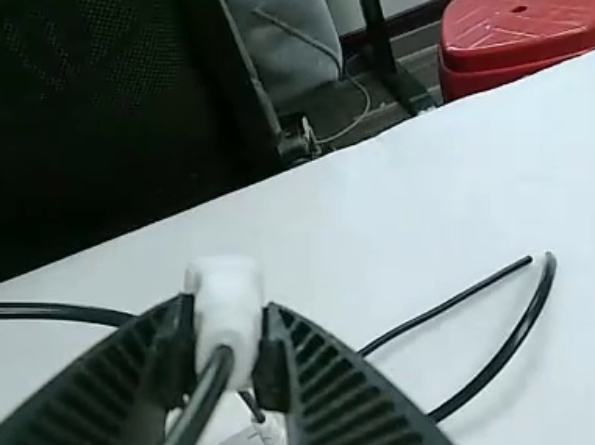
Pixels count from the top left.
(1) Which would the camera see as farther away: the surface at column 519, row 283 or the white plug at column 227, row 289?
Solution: The surface at column 519, row 283, by depth.
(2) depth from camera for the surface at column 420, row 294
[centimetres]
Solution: About 35.8 centimetres from the camera.
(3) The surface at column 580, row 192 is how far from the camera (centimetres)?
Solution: About 38.0 centimetres.
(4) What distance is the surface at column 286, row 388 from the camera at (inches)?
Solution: 4.4 inches, roughly.
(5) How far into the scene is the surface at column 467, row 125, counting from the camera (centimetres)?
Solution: The camera is 45.8 centimetres from the surface at column 467, row 125.
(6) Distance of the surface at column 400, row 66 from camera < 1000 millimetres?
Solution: no
